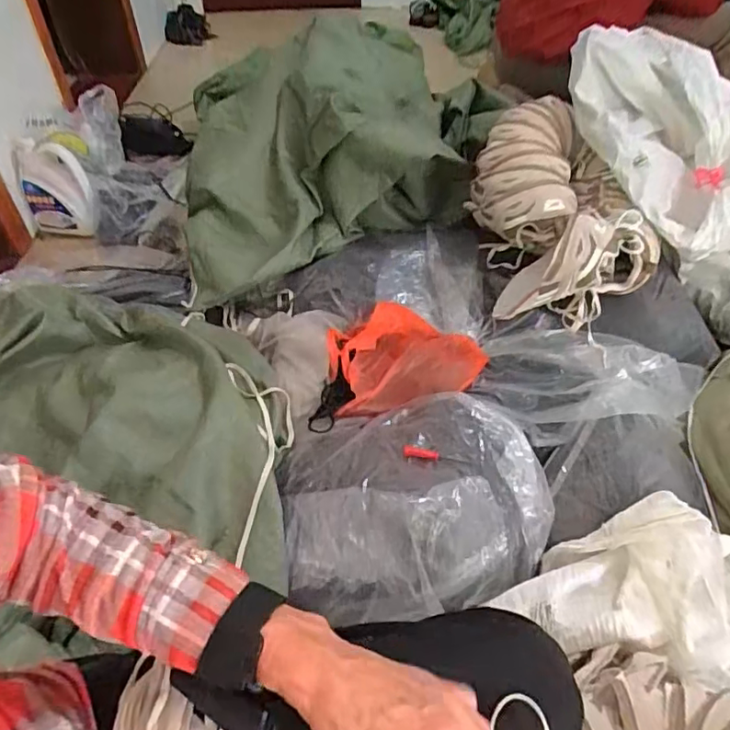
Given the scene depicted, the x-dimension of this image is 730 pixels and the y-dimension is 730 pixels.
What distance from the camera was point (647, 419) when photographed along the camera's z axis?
85.0 centimetres

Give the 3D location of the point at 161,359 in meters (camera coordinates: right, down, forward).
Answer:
(-0.321, -0.008, 0.878)

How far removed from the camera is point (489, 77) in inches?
75.19

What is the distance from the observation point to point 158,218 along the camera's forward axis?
1.476 m

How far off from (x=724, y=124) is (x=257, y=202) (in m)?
0.864

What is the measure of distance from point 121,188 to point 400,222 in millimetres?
759

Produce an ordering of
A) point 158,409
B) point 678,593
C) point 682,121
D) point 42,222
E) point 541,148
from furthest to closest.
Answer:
point 42,222 → point 682,121 → point 541,148 → point 158,409 → point 678,593

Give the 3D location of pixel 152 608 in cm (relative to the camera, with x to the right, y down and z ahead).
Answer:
(-11.6, 13.2, 30.3)

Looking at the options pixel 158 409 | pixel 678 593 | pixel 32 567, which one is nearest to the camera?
pixel 32 567

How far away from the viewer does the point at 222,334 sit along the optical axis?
3.301 ft

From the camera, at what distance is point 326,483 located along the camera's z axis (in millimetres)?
745

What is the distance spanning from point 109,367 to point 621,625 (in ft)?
2.712

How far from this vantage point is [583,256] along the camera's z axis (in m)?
0.839

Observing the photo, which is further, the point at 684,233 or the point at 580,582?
the point at 684,233

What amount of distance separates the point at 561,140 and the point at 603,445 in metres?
0.599

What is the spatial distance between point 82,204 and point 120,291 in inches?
20.12

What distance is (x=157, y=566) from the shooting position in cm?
31.1

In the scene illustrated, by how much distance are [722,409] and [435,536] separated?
59.2 cm

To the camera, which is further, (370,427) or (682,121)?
(682,121)

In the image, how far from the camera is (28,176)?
53.59 inches

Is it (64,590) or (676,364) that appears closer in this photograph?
(64,590)

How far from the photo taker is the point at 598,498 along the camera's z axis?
2.655 feet

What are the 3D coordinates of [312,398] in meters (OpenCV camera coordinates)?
(-0.086, 0.054, 0.905)
